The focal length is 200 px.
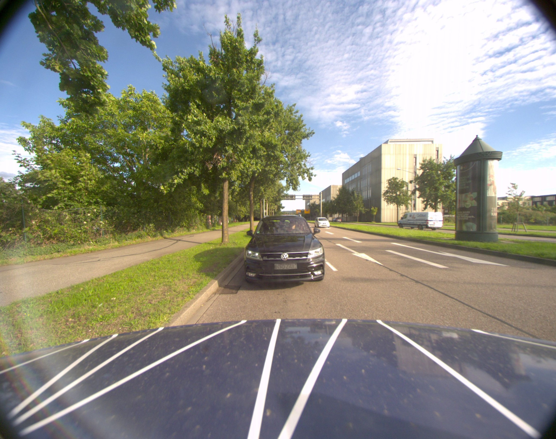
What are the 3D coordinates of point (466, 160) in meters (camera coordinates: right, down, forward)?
(9.30, -3.05, 9.66)

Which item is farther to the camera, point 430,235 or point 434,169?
point 434,169

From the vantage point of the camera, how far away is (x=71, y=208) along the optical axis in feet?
31.4

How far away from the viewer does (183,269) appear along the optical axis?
622 centimetres

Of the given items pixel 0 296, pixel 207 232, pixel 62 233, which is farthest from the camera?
pixel 207 232

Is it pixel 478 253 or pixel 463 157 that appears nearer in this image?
pixel 478 253

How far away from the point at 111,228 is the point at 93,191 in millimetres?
2958

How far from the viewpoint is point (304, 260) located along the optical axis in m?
3.88

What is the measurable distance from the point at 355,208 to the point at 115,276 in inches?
2447

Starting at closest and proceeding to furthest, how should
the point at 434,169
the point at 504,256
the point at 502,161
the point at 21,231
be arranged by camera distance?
1. the point at 21,231
2. the point at 504,256
3. the point at 502,161
4. the point at 434,169

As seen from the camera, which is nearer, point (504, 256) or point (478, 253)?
point (504, 256)

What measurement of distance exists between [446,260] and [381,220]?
188 ft

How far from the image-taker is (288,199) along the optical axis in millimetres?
45206

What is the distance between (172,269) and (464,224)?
13.4m

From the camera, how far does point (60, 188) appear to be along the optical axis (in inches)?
344

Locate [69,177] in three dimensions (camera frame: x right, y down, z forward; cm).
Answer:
(-998, -209, 928)

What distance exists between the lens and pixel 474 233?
9.58 metres

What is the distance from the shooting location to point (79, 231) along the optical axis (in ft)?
27.0

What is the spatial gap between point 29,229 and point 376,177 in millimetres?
69176

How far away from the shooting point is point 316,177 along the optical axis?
16.9 metres

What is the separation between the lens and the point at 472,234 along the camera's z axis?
9563 millimetres

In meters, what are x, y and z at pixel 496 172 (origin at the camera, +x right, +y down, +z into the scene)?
(10.39, -2.33, 9.31)

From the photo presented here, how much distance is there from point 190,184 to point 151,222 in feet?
10.8
